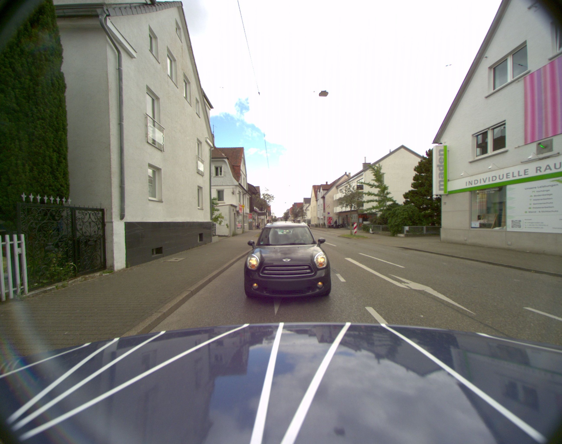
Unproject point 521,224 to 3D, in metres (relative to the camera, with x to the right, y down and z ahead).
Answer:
(10.63, 0.00, 8.77)

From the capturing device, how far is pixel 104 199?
5.67 meters

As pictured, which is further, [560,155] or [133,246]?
[560,155]

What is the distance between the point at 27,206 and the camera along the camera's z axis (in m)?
4.25

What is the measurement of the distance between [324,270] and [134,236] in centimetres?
652

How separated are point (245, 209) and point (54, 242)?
86.6 feet

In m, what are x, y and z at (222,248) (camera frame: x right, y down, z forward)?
(-3.72, 1.50, 12.34)

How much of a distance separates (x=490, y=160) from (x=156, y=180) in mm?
15956

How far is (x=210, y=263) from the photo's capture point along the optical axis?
7.75m

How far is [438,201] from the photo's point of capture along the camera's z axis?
17072 mm

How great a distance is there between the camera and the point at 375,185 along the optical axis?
25685 millimetres

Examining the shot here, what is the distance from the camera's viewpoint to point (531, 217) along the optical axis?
8.42m

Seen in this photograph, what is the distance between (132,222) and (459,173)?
1669cm

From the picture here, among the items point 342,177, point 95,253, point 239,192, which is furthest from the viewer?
point 342,177

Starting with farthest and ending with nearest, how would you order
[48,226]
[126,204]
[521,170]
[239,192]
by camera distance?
[239,192] > [521,170] > [126,204] > [48,226]

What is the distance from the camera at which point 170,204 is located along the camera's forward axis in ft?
29.3

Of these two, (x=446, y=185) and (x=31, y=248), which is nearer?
(x=31, y=248)

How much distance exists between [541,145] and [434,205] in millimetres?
9206

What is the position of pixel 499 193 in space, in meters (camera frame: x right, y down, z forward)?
(11.79, -1.64, 10.69)

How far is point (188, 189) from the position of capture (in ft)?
35.4

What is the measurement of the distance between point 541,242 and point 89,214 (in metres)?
16.1

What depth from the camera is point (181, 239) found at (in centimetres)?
988

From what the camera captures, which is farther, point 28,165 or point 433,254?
point 433,254
